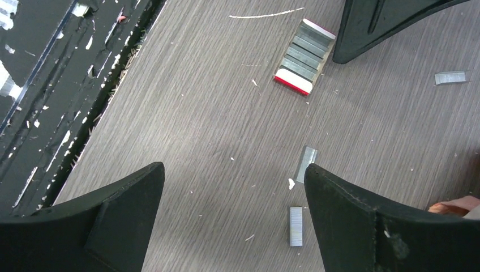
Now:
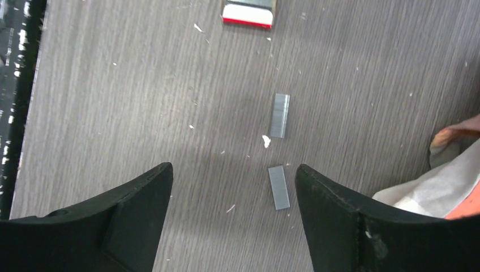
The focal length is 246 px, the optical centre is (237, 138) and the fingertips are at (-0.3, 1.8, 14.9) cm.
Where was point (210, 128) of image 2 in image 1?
[247, 163]
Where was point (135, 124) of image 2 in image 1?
[186, 146]
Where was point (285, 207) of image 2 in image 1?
[297, 245]
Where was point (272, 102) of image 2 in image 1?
[302, 153]
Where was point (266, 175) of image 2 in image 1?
[286, 213]
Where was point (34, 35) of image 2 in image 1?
[124, 59]
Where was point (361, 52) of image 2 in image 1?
[377, 128]
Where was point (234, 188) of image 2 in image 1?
[256, 219]
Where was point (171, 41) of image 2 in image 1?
[232, 88]
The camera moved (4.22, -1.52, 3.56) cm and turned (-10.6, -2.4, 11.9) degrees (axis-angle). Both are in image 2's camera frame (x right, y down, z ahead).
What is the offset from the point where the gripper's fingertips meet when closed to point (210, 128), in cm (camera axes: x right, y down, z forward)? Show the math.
In image 1: (247, 163)
Lens distortion: small
Corrected for the turn = (247, 163) rotated by (10.6, 2.4, -11.9) degrees = (258, 114)
Parallax in x = 258 - 210 = 48 px
Pixels from centre = 258 - 237 = 21 px
Depth = (focal length * move right - pixels from centre * move ahead) / parallax = (246 * 4.22 - 21 * 3.56) / 48 = (1038.12 - 74.76) / 48 = 963.36 / 48 = 20.1 cm
Right of the camera = (x - centre x) * depth / focal length = (210 - 237) * 20.1 / 246 = -2.2 cm
Down from the camera = (y - centre y) * depth / focal length = (128 - 138) * 20.1 / 246 = -0.8 cm
Offset = (right, down, depth) - fingertips = (-2.2, -0.8, 20.1) - (-0.3, 1.8, 14.9) = (-1.9, -2.6, 5.2) cm
Between the fingers? no
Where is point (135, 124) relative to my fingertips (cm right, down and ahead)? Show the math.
In image 1: (186, 146)
Lens distortion: small
Corrected for the turn = (186, 146) rotated by (10.6, 2.4, -11.9) degrees = (194, 110)
Parallax in x = 194 - 135 = 59 px
Pixels from centre = 194 - 237 = -43 px
Depth = (focal length * move right - pixels from centre * move ahead) / parallax = (246 * 4.22 - (-43) * 3.56) / 59 = (1038.12 - (-153.08)) / 59 = 1191.2 / 59 = 20.2 cm
Right of the camera = (x - centre x) * depth / focal length = (135 - 237) * 20.2 / 246 = -8.4 cm
Down from the camera = (y - centre y) * depth / focal length = (124 - 138) * 20.2 / 246 = -1.1 cm
Offset = (right, down, depth) - fingertips = (-8.4, -1.1, 20.2) - (-0.3, 1.8, 14.9) = (-8.1, -2.9, 5.3) cm
Between the fingers? no
